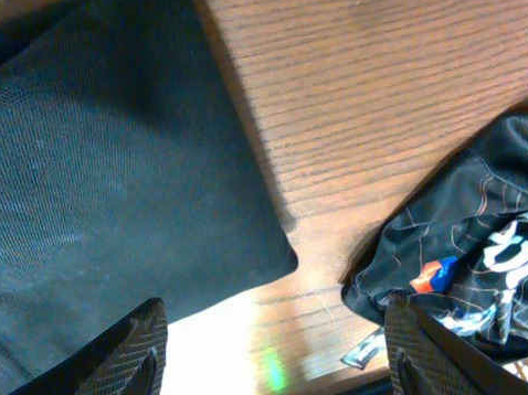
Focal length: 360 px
(1) To centre the printed garment @ (502, 251) in the shot, which way should the camera pan, right or left?
Solution: Right
(2) If this photo were cropped to just its right half, would most of the printed garment @ (502, 251) survive the crop?
Solution: Yes
